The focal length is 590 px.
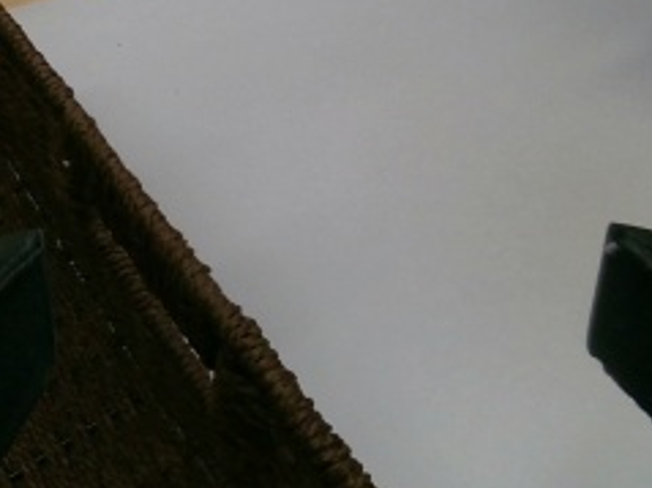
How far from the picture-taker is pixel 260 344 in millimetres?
132

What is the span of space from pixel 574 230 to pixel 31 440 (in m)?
0.282

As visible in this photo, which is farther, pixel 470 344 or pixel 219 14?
pixel 219 14

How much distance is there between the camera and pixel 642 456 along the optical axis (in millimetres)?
263

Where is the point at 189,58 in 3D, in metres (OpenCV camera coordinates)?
(-0.088, -0.119, 0.367)

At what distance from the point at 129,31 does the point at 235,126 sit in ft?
0.371

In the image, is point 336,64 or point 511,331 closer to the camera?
point 511,331

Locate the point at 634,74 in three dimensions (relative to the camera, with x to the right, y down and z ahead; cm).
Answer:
(21.3, -11.9, 43.2)

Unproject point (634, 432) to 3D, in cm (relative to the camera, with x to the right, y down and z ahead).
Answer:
(12.9, 7.9, 26.9)

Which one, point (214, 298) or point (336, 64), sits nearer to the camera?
point (214, 298)

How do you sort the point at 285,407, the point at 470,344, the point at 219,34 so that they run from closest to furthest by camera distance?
1. the point at 285,407
2. the point at 470,344
3. the point at 219,34

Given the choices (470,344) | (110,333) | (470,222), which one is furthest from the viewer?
(470,222)

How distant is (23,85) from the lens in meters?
0.189

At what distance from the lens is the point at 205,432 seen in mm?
203

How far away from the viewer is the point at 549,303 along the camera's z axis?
0.302 metres

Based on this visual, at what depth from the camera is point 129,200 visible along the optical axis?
0.148 meters

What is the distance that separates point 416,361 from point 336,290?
4.8 cm

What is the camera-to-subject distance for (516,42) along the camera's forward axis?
1.427 ft

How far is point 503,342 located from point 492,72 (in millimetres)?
205

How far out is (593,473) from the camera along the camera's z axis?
10.04 inches

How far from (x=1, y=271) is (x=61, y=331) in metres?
0.184

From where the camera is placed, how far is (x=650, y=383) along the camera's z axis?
0.088 metres

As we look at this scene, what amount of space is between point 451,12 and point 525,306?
250mm
